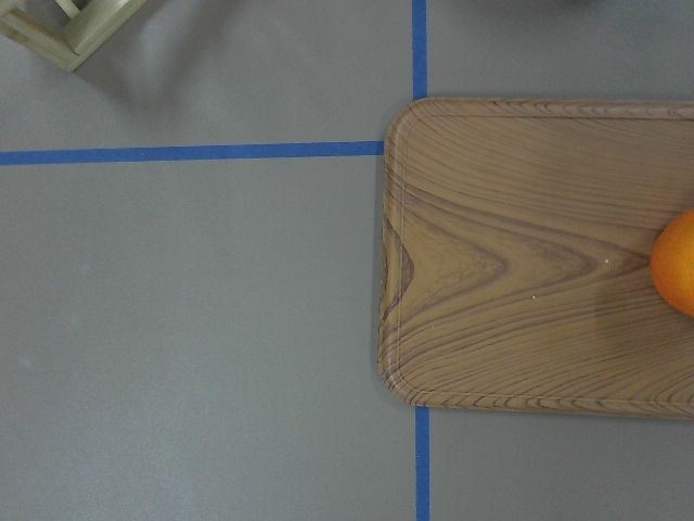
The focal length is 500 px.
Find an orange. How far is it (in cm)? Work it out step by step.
Position in the image: (673, 249)
Endpoints: (672, 221), (672, 305)
Span in pixels = 305 - 221 = 84 px
Actual span: about 5.3 cm
Distance = focal length * actual span / span in pixels = 500 * 5.3 / 84 = 31.5 cm
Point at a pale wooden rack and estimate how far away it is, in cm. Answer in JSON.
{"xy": [68, 46], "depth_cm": 35.5}
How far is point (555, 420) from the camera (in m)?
0.361
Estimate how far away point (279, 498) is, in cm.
37.7
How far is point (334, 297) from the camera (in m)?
0.367
